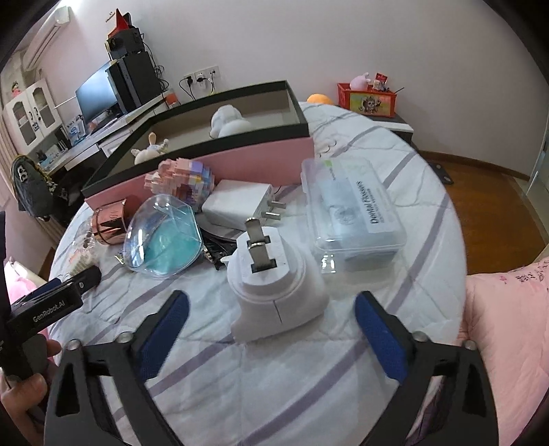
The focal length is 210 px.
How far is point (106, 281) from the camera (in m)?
0.16
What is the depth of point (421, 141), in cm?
121.0
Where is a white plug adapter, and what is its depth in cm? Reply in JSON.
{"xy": [275, 279], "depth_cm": 8.2}
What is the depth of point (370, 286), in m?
0.12
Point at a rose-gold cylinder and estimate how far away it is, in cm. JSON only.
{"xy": [111, 220], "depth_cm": 16.3}
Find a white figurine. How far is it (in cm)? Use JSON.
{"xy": [227, 121], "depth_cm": 21.4}
